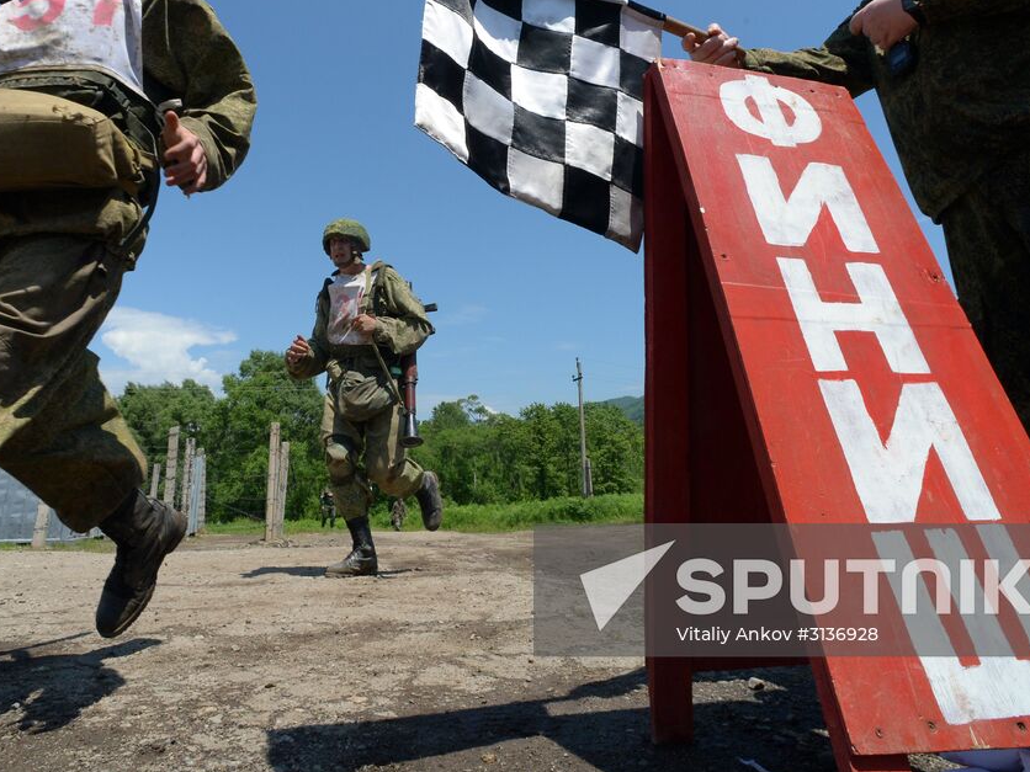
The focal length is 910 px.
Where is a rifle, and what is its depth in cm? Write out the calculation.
Pixel: (410, 394)
Endpoints: (407, 446), (424, 305)
Span in the image = sqrt((424 - 407)^2 + (446 - 305)^2) = 142 px
Physical span ≈ 66.2 cm
Distance = focal length * physical span / span in the image = 910 * 66.2 / 142 = 424.2 cm
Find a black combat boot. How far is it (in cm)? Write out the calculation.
Pixel: (136, 558)
Endpoints: (109, 638), (155, 500)
Span in the image = sqrt((155 - 109)^2 + (638 - 500)^2) = 145 px
Physical span ≈ 28.1 cm
Distance = focal length * physical span / span in the image = 910 * 28.1 / 145 = 176.4 cm
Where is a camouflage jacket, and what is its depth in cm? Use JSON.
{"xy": [1005, 30], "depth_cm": 141.1}
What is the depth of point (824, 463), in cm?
109.3
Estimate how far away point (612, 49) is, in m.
1.960
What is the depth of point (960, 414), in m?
1.177
